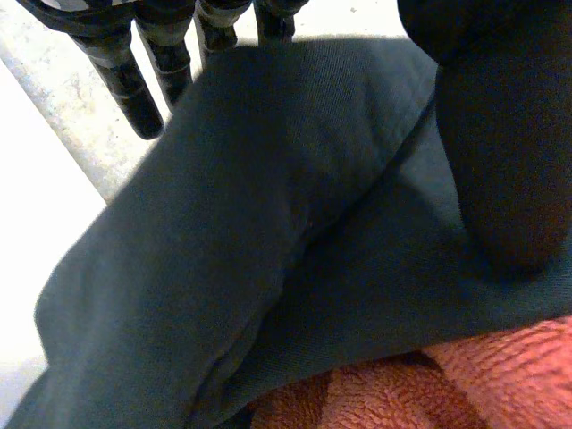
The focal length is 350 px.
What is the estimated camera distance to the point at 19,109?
0.371 m

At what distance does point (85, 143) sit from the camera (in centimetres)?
43.8

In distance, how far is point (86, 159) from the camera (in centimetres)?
44.0

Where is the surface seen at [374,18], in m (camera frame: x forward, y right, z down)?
(0.470, 0.119, -0.269)

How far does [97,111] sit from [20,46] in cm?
11.0

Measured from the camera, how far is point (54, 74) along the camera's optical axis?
1.389 feet

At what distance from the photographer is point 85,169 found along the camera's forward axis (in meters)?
0.441

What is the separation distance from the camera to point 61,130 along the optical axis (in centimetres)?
43.1

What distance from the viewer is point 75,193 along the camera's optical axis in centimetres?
37.8

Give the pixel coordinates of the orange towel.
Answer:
[446, 383]

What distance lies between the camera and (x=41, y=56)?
0.419 meters

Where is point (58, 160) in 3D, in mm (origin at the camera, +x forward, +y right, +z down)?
(385, -253, -63)

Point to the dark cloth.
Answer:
(268, 231)

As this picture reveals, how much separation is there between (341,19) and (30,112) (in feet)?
1.303
